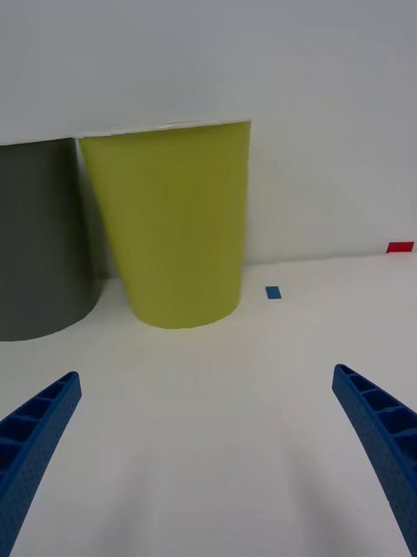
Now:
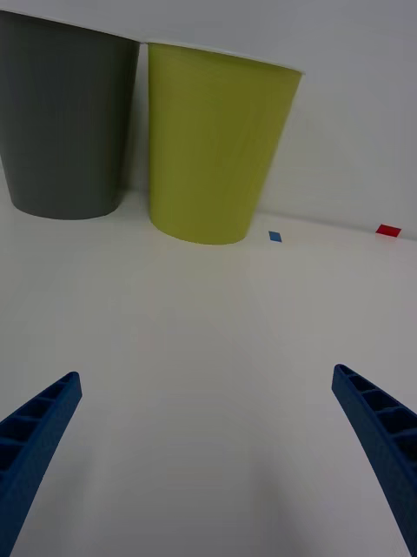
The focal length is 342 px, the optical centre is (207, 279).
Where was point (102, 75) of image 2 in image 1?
[36, 183]
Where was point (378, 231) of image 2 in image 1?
[388, 250]
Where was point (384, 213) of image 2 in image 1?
[388, 231]
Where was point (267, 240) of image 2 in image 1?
[264, 297]
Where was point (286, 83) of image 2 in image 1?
[233, 138]
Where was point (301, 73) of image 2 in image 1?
[249, 121]
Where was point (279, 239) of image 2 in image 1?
[277, 293]
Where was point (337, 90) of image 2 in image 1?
[298, 123]
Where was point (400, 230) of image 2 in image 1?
[412, 243]
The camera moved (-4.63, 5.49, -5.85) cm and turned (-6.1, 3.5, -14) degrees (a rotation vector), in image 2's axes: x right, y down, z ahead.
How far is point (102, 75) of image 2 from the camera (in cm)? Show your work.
In image 1: (36, 183)
Lens distortion: small
With the camera's turn undone = (36, 183) rotated by (6.1, -3.5, 14) degrees = (36, 94)
Parallax in x = 36 - 102 = -66 px
Pixels from centre = 36 - 207 = -171 px
Depth = (focal length × move right - pixels from centre × move ahead) / parallax = (342 × (-4.63) - (-171) × (-5.85)) / (-66) = (-1583.46 - 1000.35) / (-66) = -2583.81 / (-66) = 39.1 cm
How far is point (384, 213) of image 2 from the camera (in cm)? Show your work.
In image 1: (388, 231)
Lens distortion: small
With the camera's turn undone = (388, 231) rotated by (6.1, -3.5, 14) degrees = (375, 238)
Parallax in y = 238 - 213 = 25 px
Pixels from centre = 238 - 279 = -41 px
Depth = (focal length × move down - pixels from centre × move ahead) / parallax = (342 × 5.49 - (-41) × (-5.85)) / 25 = (1877.58 - 239.85) / 25 = 1637.73 / 25 = 65.5 cm
